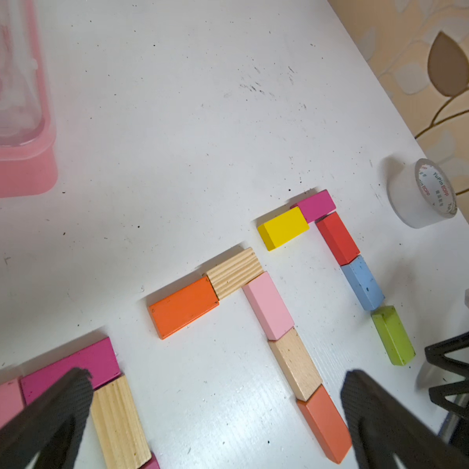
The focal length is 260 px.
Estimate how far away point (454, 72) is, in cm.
48.5
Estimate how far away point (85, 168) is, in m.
0.254
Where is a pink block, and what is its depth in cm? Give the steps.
Location: (272, 315)
Opposite edges: (255, 314), (282, 300)
Span in the image = √((282 − 255)² + (314 − 300)²) = 30 px
Actual span ≈ 3.1 cm
Depth = focal length × actual span / span in the image = 260 × 3.1 / 30 = 26.9 cm
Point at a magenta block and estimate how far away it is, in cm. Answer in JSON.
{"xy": [93, 358], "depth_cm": 19.8}
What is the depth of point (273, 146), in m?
0.359
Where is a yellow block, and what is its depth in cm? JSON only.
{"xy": [288, 225], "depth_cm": 30.9}
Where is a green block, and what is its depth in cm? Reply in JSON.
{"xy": [387, 323], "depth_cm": 32.5}
